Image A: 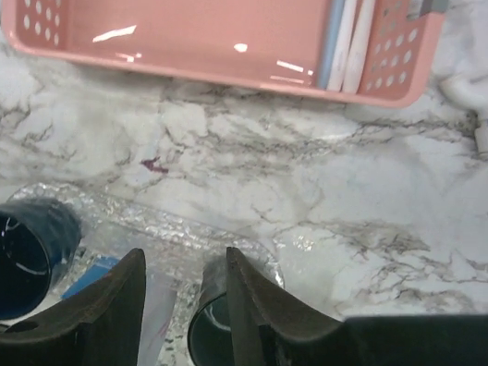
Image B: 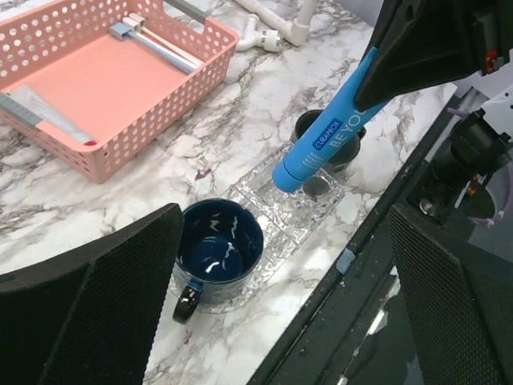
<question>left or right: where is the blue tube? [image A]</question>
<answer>right</answer>
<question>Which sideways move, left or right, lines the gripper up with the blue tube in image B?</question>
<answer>right</answer>
